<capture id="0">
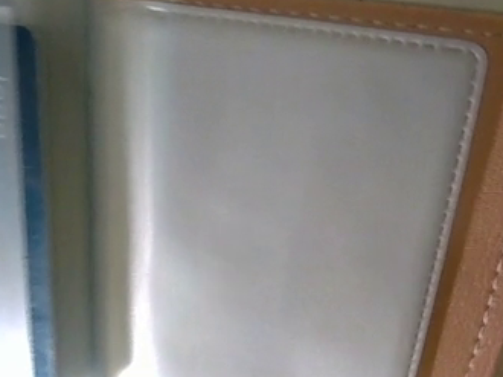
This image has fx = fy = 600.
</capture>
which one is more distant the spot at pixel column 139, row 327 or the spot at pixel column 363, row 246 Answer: the spot at pixel column 139, row 327
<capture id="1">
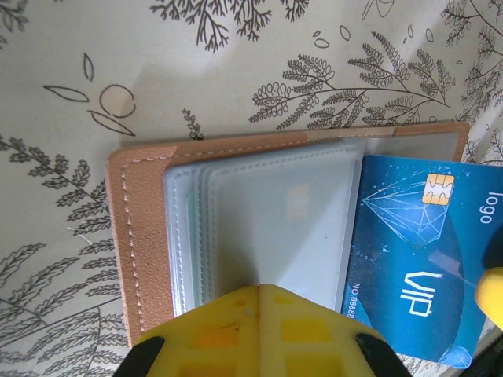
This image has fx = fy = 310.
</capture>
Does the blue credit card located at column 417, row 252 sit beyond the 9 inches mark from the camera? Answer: no
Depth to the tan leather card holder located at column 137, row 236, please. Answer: 3.0 inches
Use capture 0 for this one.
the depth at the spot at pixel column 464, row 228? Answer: 3.5 inches
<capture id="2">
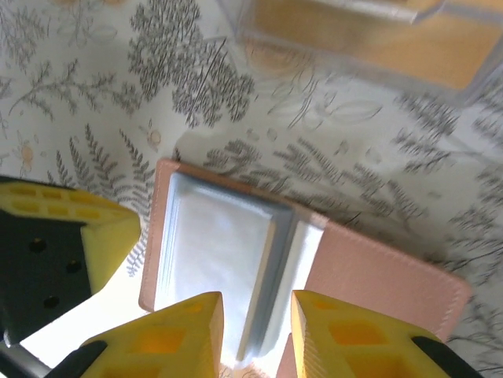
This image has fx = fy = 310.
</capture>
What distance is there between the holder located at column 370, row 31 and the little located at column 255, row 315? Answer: 5.6 inches
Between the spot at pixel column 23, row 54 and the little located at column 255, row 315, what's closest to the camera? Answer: the little located at column 255, row 315
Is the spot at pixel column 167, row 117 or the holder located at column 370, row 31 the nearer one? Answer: the holder located at column 370, row 31
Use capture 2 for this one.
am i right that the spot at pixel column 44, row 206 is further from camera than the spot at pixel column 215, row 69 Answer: no
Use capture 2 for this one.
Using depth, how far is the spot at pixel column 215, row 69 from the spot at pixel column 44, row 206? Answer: 4.0 inches
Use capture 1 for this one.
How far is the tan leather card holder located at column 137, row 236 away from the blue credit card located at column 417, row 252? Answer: 3.8 inches
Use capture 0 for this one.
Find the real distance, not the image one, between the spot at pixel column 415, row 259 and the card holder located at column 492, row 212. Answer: 0.5 inches
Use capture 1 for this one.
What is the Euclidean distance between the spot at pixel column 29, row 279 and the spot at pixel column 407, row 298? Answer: 4.8 inches
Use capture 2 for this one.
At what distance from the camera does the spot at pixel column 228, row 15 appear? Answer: 5.8 inches
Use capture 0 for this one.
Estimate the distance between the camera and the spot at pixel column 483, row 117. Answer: 3.4 inches
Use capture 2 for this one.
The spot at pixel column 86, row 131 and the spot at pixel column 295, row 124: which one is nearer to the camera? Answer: the spot at pixel column 295, row 124
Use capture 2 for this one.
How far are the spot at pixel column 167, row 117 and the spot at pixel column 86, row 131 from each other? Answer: 2.7 inches
